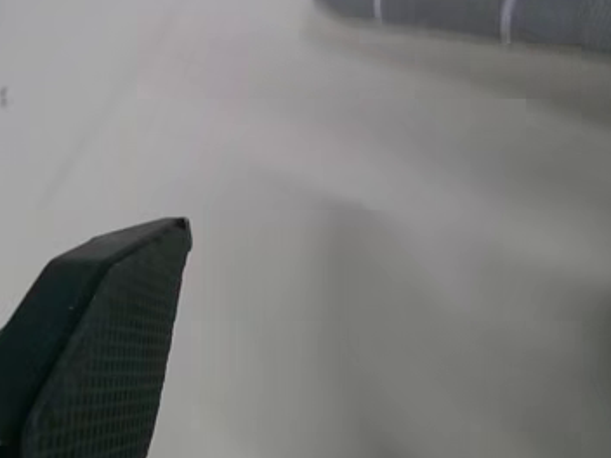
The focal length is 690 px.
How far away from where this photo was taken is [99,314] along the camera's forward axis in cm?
7.2

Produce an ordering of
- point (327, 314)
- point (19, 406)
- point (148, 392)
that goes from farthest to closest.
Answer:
point (327, 314)
point (148, 392)
point (19, 406)

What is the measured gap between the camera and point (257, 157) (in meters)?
0.163

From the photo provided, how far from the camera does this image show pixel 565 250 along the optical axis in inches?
4.19

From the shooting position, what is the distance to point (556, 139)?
111 mm

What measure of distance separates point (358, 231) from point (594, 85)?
5.1cm

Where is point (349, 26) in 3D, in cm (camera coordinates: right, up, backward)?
(1.0, 4.6, -15.3)

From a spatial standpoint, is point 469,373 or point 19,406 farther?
point 469,373

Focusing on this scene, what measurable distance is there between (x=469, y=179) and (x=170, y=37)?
13.0 centimetres

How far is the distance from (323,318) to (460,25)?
0.204 ft

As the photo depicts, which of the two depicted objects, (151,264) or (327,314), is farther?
(327,314)

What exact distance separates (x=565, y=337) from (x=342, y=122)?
0.219 feet

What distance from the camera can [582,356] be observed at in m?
0.100

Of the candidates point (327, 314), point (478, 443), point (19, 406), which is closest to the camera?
point (19, 406)

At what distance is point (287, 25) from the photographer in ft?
0.561

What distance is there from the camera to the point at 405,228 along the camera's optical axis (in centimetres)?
12.8

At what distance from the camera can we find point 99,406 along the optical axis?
72 mm

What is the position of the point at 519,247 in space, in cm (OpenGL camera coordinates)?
(3.5, -0.3, -11.2)

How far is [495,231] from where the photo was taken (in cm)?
11.5

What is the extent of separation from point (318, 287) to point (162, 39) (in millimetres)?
121

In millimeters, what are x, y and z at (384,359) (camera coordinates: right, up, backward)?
(14, -23, -122)

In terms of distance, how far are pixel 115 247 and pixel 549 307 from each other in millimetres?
65
